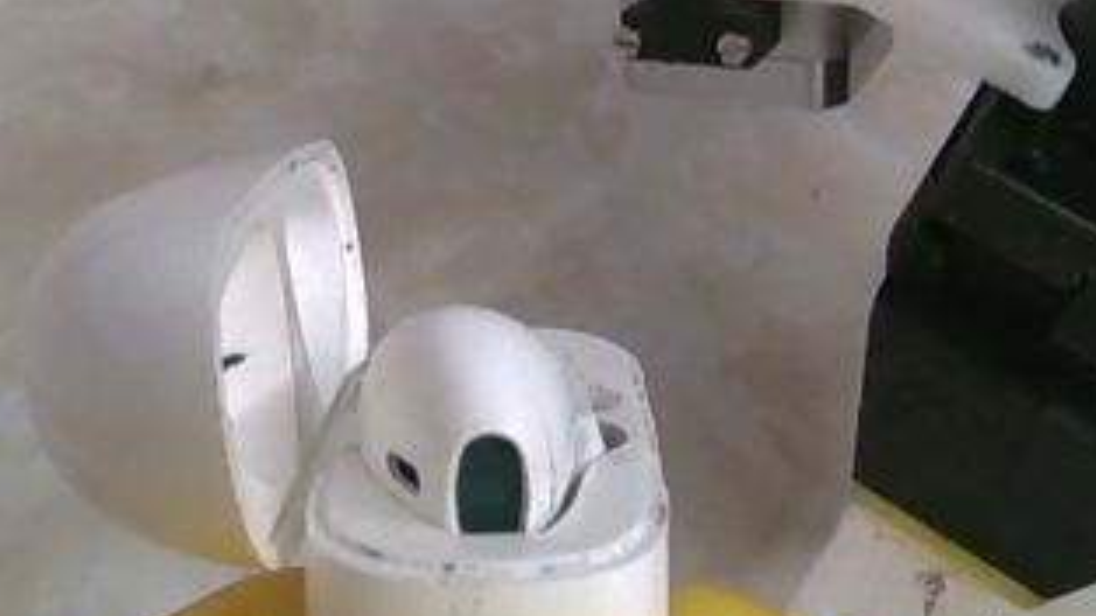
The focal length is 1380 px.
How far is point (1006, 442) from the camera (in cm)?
21.1
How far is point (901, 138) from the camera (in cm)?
42.8
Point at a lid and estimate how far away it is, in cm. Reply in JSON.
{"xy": [201, 309], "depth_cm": 6.9}
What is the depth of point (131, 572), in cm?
27.2
